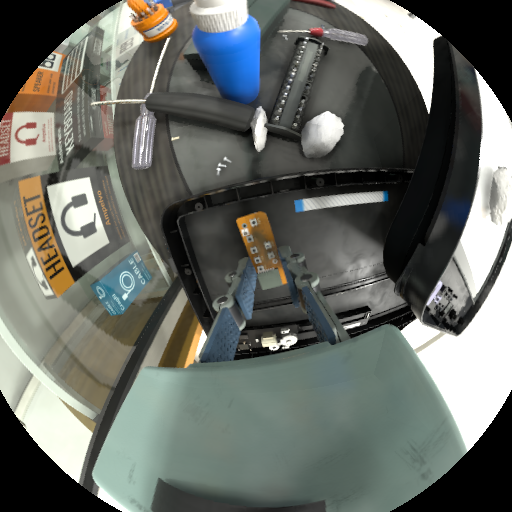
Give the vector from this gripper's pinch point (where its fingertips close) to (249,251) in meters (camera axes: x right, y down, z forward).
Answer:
(-0.018, -0.019, 0.012)

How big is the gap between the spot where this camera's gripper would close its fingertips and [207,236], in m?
0.083

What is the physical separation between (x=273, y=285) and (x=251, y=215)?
0.084 metres

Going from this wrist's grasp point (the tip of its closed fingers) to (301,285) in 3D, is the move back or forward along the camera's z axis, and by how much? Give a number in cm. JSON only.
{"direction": "back", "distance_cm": 6.6}

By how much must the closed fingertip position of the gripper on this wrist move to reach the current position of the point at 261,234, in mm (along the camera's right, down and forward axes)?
(-5, -36, 3)

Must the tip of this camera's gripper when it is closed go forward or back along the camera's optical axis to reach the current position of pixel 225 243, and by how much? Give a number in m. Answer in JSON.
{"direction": "forward", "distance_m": 0.033}

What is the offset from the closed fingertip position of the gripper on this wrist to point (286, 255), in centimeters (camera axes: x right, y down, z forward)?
(1.6, -1.5, -1.6)

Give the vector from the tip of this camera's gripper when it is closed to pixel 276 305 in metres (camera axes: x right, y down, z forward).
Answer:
(0.018, 0.056, 0.069)

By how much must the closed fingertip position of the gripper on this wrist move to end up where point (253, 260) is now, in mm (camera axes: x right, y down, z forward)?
(-14, -9, 17)

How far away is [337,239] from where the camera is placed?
198 mm

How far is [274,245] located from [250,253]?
2.6 cm

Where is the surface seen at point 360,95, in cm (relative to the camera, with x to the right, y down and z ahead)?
(12.7, -19.5, 11.8)

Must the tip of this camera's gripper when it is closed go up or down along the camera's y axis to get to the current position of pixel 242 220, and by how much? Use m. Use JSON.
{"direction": "up", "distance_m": 0.049}

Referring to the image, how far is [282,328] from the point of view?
0.246m

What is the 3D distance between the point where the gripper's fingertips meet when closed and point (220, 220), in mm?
77

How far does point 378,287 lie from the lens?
0.760ft

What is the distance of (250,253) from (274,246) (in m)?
0.026

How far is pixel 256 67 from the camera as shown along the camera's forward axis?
0.075m

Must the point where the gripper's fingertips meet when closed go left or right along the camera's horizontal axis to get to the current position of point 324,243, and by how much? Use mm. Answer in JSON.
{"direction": "right", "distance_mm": 73}

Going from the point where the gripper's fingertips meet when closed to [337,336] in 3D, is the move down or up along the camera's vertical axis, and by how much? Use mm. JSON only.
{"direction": "down", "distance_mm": 21}
